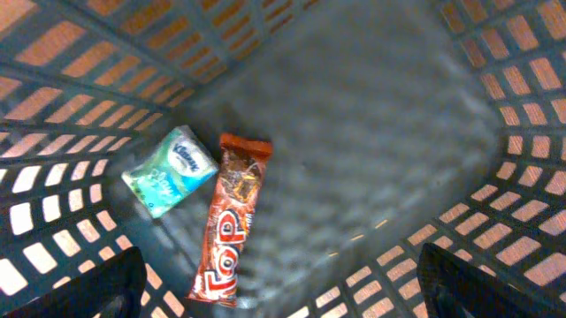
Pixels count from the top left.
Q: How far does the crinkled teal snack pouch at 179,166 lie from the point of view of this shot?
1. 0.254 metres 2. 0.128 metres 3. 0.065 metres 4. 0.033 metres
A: 1. 0.254 metres
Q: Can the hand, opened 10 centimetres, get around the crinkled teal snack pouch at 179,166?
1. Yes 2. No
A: 1. Yes
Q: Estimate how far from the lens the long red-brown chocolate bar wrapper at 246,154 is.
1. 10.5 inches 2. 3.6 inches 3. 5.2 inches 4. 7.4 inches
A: 1. 10.5 inches
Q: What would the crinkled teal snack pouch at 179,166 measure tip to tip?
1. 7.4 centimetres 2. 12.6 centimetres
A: 1. 7.4 centimetres
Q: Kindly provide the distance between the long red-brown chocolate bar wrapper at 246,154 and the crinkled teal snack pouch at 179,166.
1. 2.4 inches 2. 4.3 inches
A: 1. 2.4 inches
